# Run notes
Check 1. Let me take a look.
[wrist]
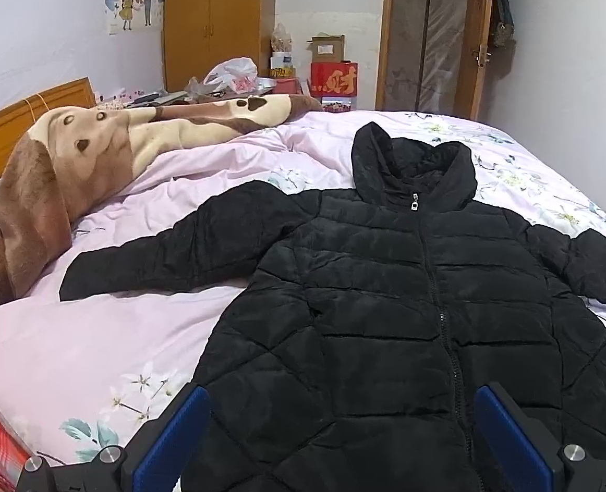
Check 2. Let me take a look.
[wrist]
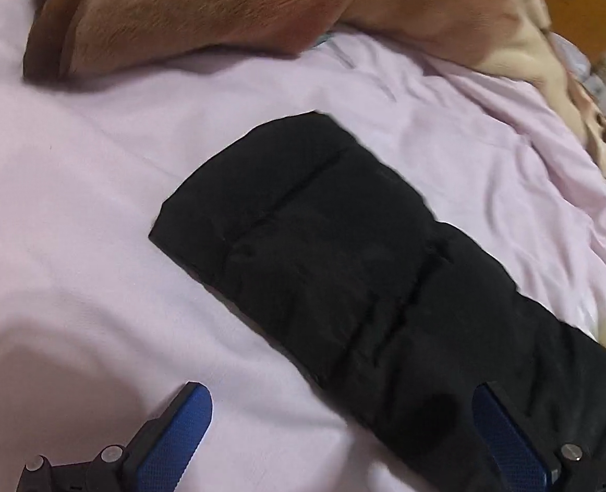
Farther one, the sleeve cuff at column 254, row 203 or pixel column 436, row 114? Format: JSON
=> {"estimate": "pixel column 436, row 114"}
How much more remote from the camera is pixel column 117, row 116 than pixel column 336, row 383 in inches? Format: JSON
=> {"estimate_in": 1.4}
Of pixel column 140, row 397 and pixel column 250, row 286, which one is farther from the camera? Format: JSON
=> {"estimate": "pixel column 250, row 286"}
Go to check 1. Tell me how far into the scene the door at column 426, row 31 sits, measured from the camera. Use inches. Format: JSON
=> {"estimate_in": 98.3}
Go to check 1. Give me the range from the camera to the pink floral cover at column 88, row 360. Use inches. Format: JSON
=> {"estimate_in": 12.8}
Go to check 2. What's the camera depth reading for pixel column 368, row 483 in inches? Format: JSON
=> {"estimate_in": 4.1}
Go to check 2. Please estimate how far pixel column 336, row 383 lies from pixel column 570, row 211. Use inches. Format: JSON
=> {"estimate_in": 14.7}
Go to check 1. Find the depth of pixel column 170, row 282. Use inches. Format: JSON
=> {"estimate_in": 17.7}
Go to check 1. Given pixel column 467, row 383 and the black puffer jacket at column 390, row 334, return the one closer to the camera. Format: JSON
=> {"estimate": "pixel column 467, row 383"}
